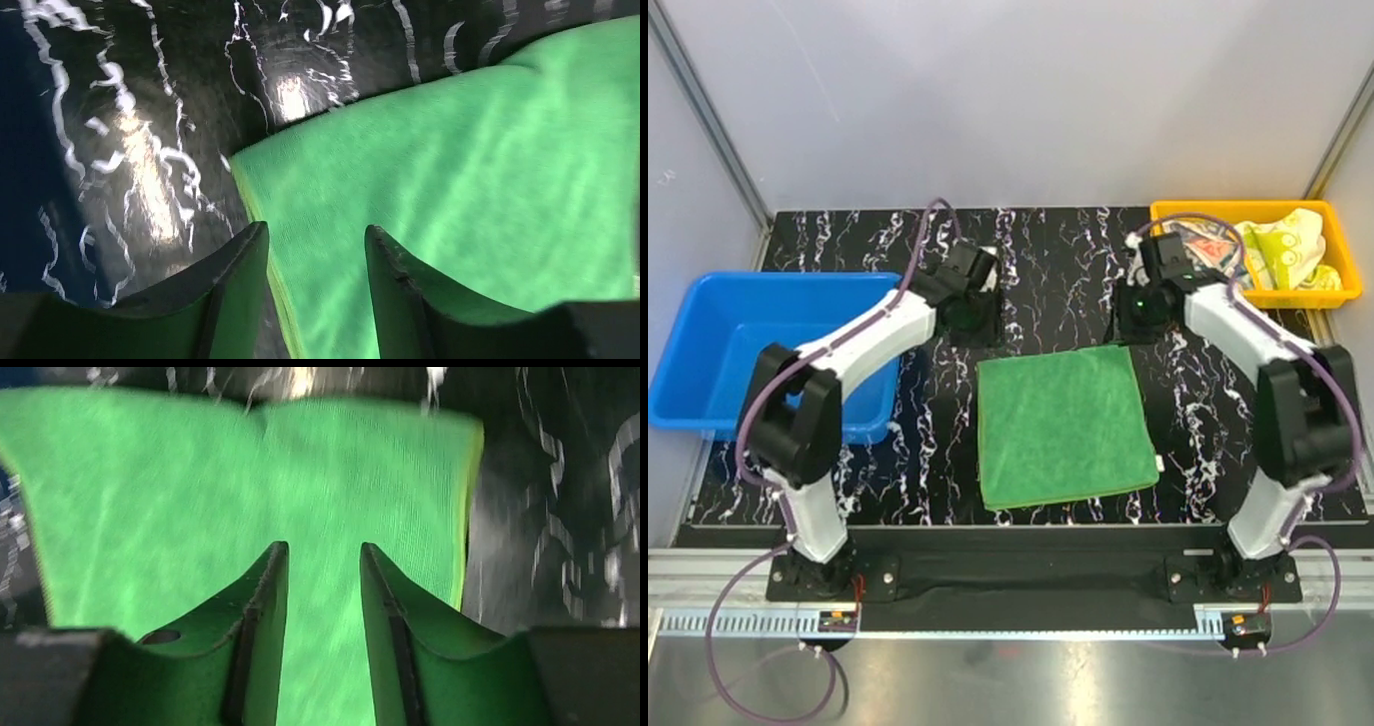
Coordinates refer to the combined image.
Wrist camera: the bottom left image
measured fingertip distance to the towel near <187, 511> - 5.3 inches.
